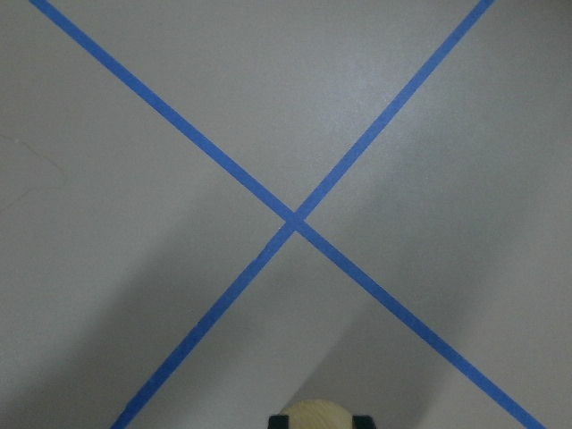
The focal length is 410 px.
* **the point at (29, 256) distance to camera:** 305 millimetres.
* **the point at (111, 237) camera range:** 314 millimetres.
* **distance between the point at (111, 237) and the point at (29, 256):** 60 millimetres.
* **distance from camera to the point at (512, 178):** 359 millimetres.
